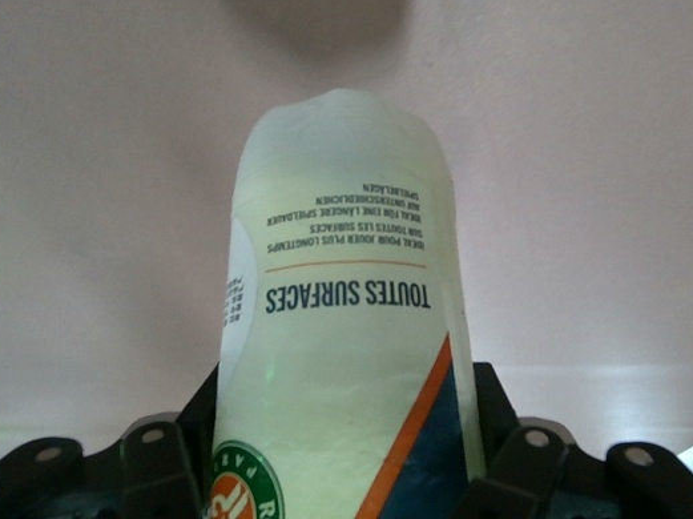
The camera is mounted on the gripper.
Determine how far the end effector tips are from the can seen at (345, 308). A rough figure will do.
2 in

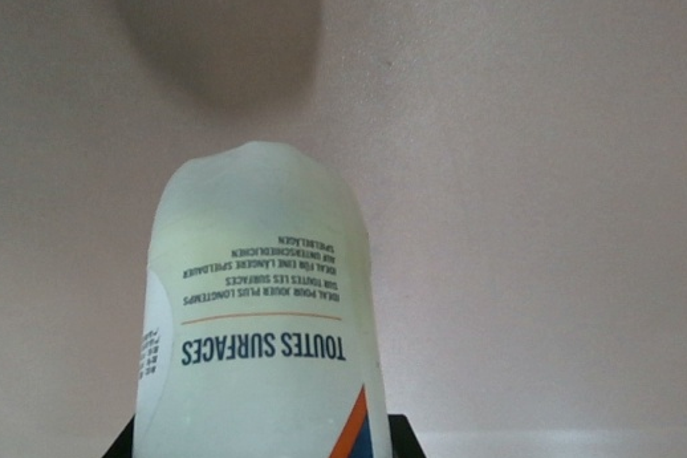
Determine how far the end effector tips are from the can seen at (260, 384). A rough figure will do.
2 in

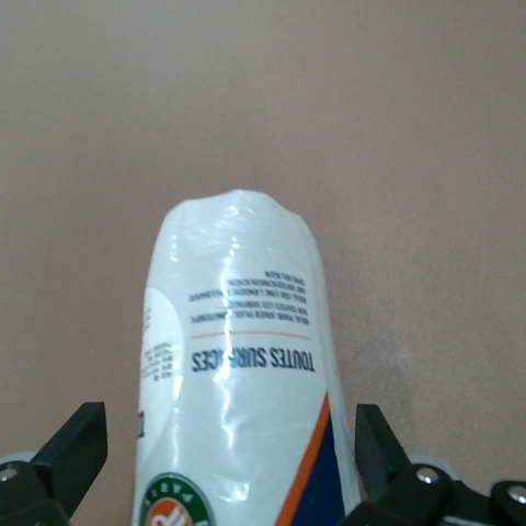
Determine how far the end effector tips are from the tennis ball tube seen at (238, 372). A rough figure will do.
2 in

